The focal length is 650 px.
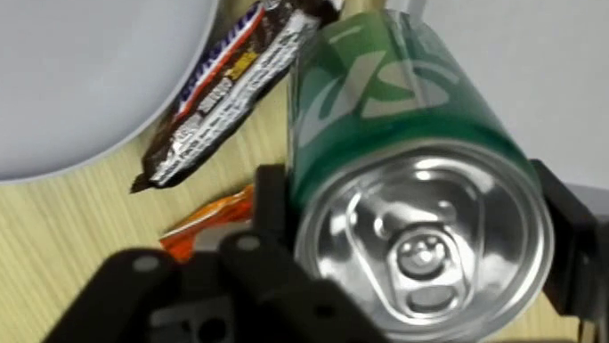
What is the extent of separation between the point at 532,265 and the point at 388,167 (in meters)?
0.037

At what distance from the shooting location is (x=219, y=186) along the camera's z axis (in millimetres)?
356

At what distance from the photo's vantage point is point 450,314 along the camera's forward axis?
14.5 cm

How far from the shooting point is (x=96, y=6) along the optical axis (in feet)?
0.975

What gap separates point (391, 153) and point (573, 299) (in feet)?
0.164

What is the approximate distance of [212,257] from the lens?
122 mm

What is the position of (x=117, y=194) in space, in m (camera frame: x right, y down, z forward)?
(-0.104, 0.013, 0.359)

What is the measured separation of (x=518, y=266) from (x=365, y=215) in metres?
0.034

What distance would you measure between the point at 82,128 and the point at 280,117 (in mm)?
101

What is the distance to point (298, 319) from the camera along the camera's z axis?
9.2 cm

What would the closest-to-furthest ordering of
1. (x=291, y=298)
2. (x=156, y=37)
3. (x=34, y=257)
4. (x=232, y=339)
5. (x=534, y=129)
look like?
(x=291, y=298) → (x=232, y=339) → (x=156, y=37) → (x=534, y=129) → (x=34, y=257)

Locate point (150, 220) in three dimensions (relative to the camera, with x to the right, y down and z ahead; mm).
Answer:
(-87, 28, 368)

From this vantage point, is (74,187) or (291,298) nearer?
(291,298)

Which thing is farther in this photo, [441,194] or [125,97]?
[125,97]

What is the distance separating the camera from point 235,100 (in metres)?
0.300

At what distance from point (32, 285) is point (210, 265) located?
0.316 metres

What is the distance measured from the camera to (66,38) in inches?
12.04

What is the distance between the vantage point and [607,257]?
0.120 metres

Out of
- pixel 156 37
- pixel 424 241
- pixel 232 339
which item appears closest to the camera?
pixel 232 339

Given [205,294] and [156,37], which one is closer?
[205,294]

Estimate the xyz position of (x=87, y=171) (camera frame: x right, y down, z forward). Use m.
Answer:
(-0.118, 0.000, 0.350)

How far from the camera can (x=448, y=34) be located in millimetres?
305
